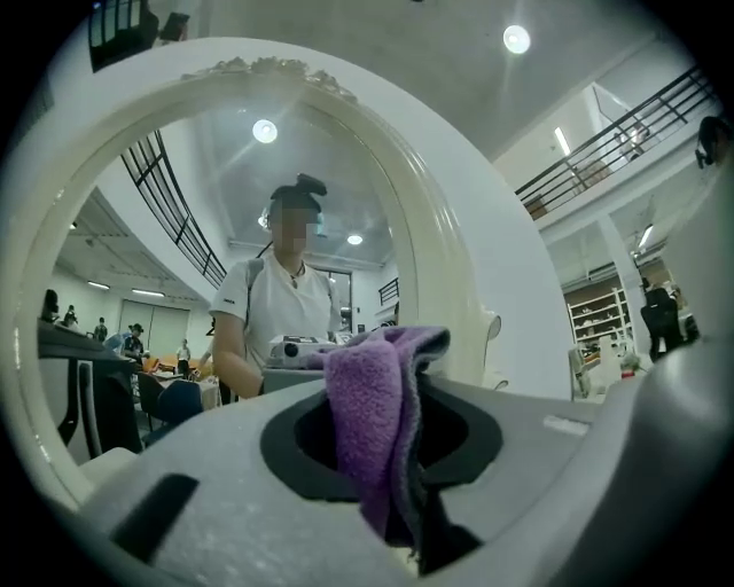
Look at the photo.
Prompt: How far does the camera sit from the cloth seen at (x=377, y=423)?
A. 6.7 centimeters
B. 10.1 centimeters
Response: A

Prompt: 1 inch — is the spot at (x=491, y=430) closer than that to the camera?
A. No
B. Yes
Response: A

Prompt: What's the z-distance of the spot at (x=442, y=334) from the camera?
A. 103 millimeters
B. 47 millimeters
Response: A

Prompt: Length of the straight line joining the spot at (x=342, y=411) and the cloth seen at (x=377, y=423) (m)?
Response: 0.017 meters

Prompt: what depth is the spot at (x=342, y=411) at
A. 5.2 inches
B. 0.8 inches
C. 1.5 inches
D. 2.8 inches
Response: D

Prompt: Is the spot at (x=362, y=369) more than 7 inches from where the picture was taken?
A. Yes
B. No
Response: B

